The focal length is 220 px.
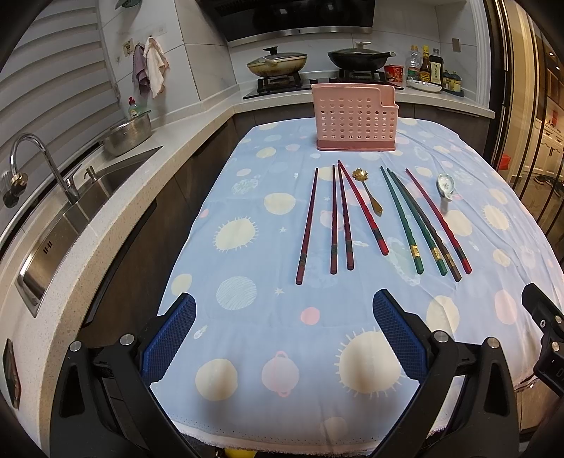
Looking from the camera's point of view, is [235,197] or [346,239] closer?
[346,239]

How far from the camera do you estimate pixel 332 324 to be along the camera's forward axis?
7.56 inches

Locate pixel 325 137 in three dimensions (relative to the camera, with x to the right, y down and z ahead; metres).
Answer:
(0.094, -0.199, 0.435)

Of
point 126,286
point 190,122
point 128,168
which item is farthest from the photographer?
point 190,122

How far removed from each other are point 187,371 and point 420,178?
0.46m

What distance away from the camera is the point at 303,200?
0.33 m

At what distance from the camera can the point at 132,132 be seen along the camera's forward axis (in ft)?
2.15

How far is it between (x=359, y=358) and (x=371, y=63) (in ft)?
3.76

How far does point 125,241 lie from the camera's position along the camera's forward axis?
0.32m

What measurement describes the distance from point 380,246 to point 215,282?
20.6 centimetres

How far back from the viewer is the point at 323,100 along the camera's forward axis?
0.38 metres

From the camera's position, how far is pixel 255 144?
0.54 metres

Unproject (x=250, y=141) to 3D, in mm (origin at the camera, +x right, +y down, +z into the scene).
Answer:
(-87, -239, 559)

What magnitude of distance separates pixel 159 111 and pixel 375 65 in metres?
1.08

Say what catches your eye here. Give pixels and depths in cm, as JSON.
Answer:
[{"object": "pink holder", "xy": [356, 118], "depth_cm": 38.6}]

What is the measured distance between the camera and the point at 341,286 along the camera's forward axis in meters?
0.22

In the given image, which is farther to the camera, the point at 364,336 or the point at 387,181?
the point at 387,181

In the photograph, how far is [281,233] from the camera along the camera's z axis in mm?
291
